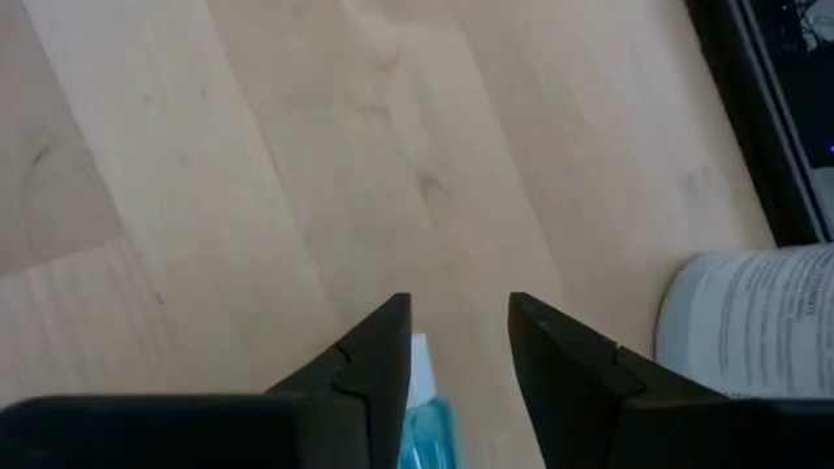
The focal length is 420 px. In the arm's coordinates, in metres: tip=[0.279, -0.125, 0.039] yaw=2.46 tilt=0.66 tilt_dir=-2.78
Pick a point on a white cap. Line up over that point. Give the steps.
White cap: pixel (421, 386)
Where the gripper would land: (399, 311)
Error right in the image ≈ 0.005 m
Error up in the image ≈ -0.025 m
Image right, in the arm's axes = (cos(yaw), sin(yaw)) = (cos(2.46), sin(2.46)) = (-0.777, 0.630)
Image up, in the arm's axes = (-sin(yaw), cos(yaw)) = (-0.630, -0.777)
Move = error right × image right + error up × image up = 0.005 × (-0.777, 0.630) + (-0.025) × (-0.630, -0.777) = (0.012, 0.023) m
New position = tip + move = (0.279, -0.125) + (0.012, 0.023) = (0.291, -0.102) m
Distance to move = √(0.012² + 0.023²) = 0.026 m
Lined up before moving (within 0.02 m)? 0.026 ≥ 0.02, so no
